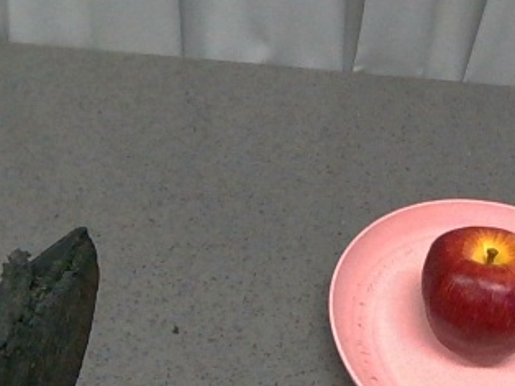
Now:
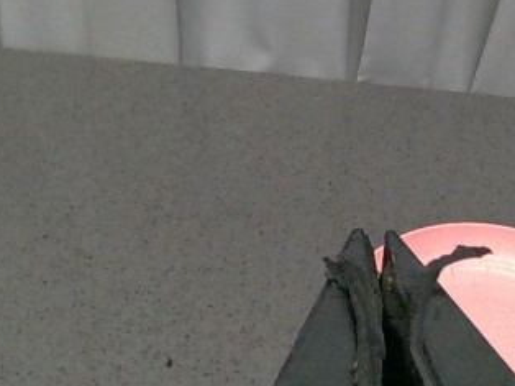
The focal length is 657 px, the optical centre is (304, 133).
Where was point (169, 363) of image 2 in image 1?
[176, 330]
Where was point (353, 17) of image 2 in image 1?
[349, 9]
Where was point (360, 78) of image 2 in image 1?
[356, 68]
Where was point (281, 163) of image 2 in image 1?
[280, 148]
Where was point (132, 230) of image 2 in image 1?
[138, 210]
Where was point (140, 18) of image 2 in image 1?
[143, 13]
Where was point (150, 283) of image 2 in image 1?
[156, 258]
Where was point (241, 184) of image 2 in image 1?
[243, 168]
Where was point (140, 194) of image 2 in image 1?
[145, 177]
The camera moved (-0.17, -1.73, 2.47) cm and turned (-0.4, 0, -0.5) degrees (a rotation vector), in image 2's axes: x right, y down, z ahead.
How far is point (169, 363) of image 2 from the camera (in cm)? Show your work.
Match in image 1: (176, 330)
Lens distortion: small
Without the rotation = (176, 330) rotated by (0.4, 0, 0.5) degrees = (175, 324)
Shift in y = 324 - 363 = -39 px
Pixels from centre = 324 - 133 = 191 px
Depth = (focal length · move down - pixels from centre · move ahead) / shift = (657 · (-1.73) - 191 · 2.47) / (-39) = (-1136.61 - 471.77) / (-39) = -1608.38 / (-39) = 41.2 cm
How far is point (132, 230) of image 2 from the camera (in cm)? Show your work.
Match in image 1: (138, 210)
Lens distortion: small
Without the rotation = (138, 210) rotated by (0.4, 0, 0.5) degrees = (137, 204)
Shift in y = 204 - 230 = -26 px
Pixels from centre = 204 - 133 = 71 px
Depth = (focal length · move down - pixels from centre · move ahead) / shift = (657 · (-1.73) - 71 · 2.47) / (-26) = (-1136.61 - 175.37) / (-26) = -1311.98 / (-26) = 50.5 cm
